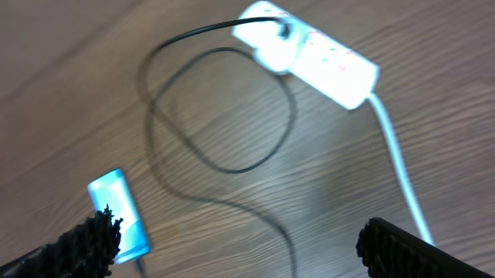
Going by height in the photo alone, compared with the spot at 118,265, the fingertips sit higher.
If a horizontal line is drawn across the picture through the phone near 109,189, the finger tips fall below it.
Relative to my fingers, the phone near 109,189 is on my left.
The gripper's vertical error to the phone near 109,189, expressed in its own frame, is 0.198 metres down.
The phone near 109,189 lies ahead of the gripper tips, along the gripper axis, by 0.295 metres.
